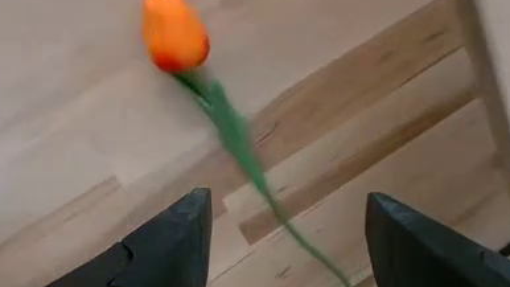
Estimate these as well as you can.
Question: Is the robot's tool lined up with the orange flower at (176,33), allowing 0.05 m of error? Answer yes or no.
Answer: no

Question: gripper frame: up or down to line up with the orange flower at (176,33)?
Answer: up

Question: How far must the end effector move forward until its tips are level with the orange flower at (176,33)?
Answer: 5.3 in

